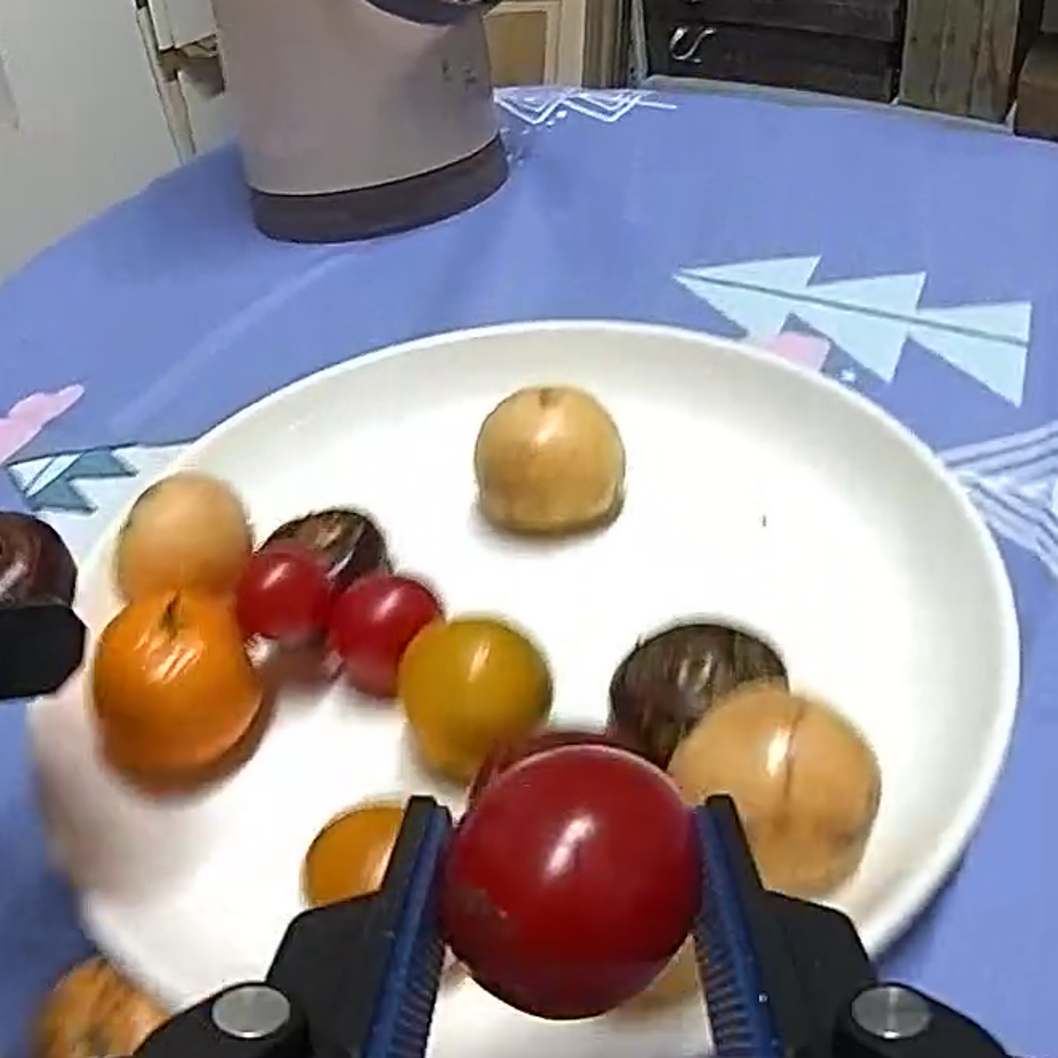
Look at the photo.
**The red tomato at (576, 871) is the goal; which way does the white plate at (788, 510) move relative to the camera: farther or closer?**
closer

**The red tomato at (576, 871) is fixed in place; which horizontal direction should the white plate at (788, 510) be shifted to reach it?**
left

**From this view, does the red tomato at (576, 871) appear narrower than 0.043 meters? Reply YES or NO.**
YES

